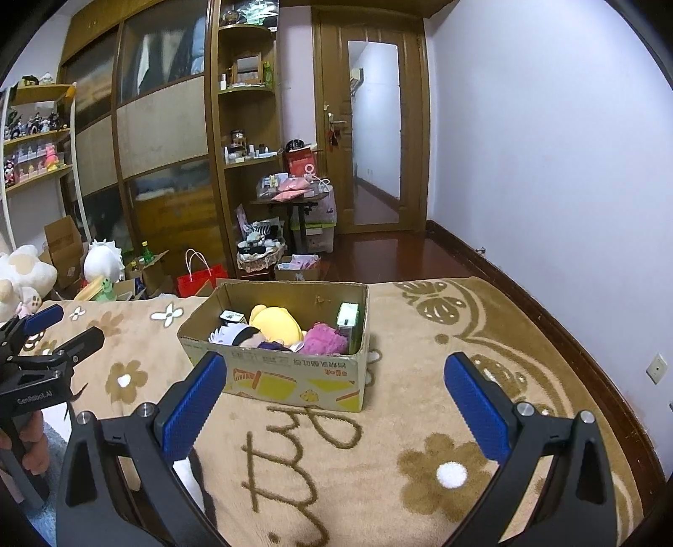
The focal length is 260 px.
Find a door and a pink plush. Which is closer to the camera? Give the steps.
Door: pixel (372, 143), depth: about 187.0 cm
Pink plush: pixel (326, 341), depth: about 32.4 cm
Comparison: 32.4 < 187.0
Answer: pink plush
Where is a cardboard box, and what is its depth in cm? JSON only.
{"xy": [290, 385], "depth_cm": 29.4}
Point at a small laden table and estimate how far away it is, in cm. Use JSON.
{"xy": [303, 200], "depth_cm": 125.6}
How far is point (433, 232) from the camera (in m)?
2.119
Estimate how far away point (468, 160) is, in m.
1.450
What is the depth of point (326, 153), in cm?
179.5
